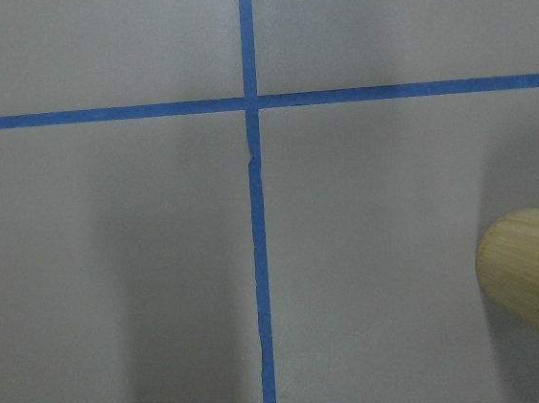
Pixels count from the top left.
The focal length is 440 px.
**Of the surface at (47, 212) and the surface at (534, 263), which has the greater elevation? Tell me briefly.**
The one that's higher is the surface at (534, 263).

